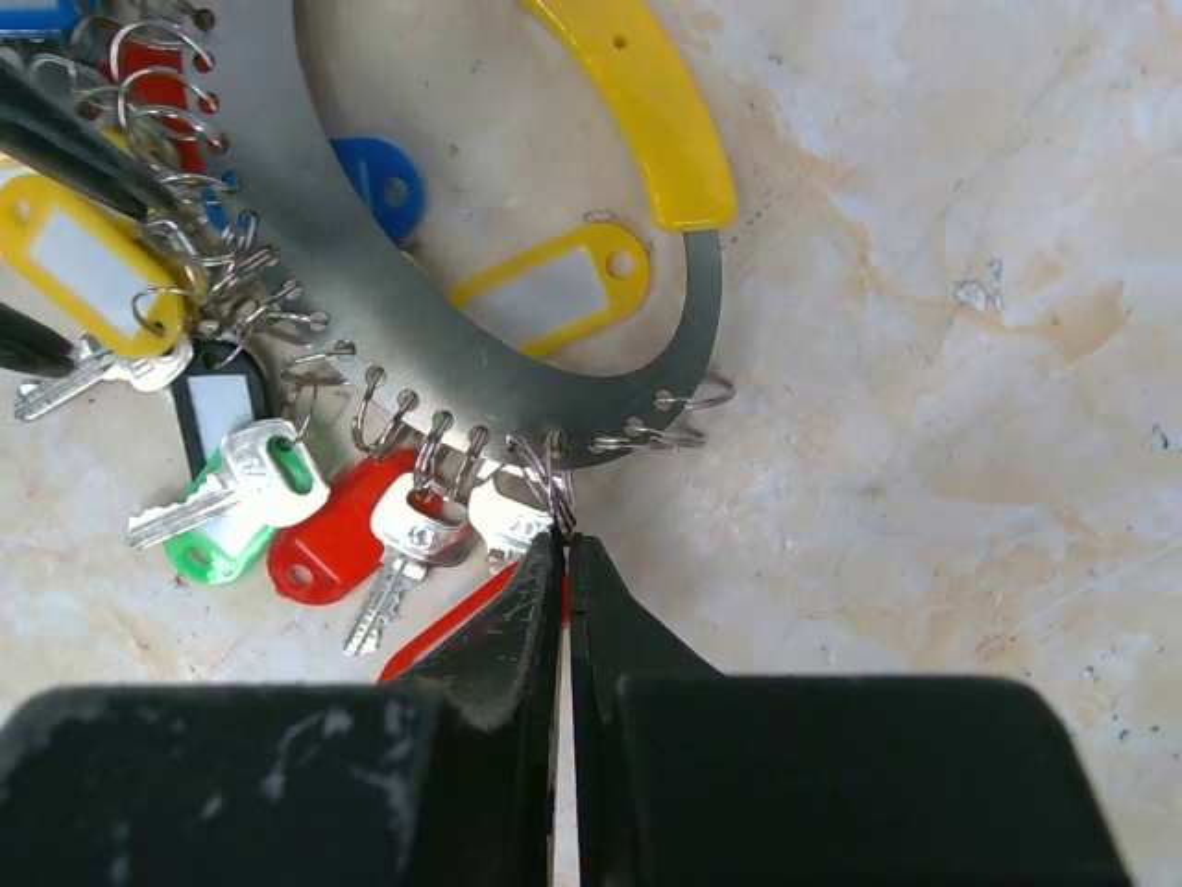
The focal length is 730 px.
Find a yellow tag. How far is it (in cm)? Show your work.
Location: (577, 285)
Edge pixels: (484, 326), (646, 252)
Size in the image = √((646 - 484)² + (326 - 252)²) = 178 px
True size ≈ 4.0 cm
Distance = focal length · true size / size in the image = 730 · 4.0 / 178 = 16.4 cm
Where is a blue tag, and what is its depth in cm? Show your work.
Location: (375, 165)
Edge pixels: (358, 137), (416, 224)
Size in the image = √((416 - 358)² + (224 - 137)²) = 105 px
True size ≈ 2.1 cm
Distance = focal length · true size / size in the image = 730 · 2.1 / 105 = 14.6 cm
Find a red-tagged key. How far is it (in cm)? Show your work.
Location: (322, 555)
Edge pixels: (329, 502), (380, 558)
Size in the image = √((380 - 329)² + (558 - 502)²) = 76 px
True size ≈ 1.8 cm
Distance = focal length · true size / size in the image = 730 · 1.8 / 76 = 17.3 cm
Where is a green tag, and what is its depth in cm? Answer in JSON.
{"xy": [215, 553], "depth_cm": 17.3}
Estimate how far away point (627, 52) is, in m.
0.150
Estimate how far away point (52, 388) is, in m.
0.170
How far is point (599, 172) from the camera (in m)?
0.158
